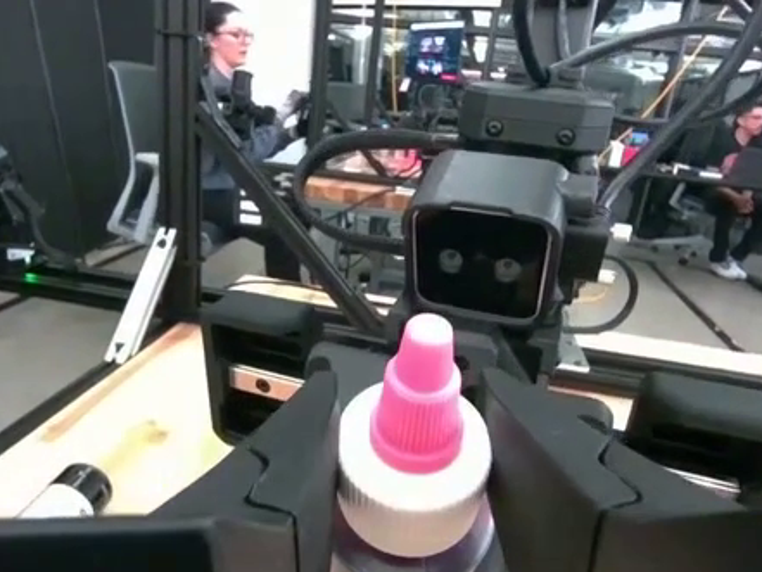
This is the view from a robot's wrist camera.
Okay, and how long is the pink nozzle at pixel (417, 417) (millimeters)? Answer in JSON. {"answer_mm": 24}
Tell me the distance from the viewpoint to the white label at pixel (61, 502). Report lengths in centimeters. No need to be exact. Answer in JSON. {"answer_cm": 31}
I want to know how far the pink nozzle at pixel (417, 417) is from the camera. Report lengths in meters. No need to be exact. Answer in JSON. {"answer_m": 0.08}
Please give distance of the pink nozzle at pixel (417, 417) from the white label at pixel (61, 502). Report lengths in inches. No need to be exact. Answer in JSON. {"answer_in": 12}
